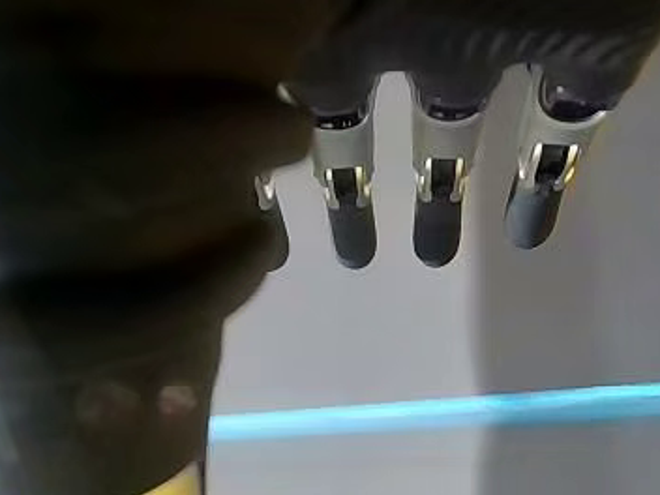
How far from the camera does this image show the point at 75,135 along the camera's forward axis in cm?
4.4

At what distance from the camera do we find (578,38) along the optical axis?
6.3 cm

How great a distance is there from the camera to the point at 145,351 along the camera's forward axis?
0.05 metres

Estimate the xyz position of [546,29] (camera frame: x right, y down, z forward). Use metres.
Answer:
(0.023, -0.023, 0.062)

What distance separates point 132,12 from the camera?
0.04 m

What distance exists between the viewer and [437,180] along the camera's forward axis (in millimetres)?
173

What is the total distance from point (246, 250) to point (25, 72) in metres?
0.02

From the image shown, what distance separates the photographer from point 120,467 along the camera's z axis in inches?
2.27

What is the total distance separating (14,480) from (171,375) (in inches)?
0.70

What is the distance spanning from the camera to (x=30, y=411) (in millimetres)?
52

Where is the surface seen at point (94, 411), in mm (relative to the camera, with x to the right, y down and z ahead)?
(-22, 15, 53)

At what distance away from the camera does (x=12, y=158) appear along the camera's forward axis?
4.3 cm

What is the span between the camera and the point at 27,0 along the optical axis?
40 mm

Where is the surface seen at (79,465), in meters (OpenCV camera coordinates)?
(-0.024, 0.021, 0.056)

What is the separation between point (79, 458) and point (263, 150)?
34 mm
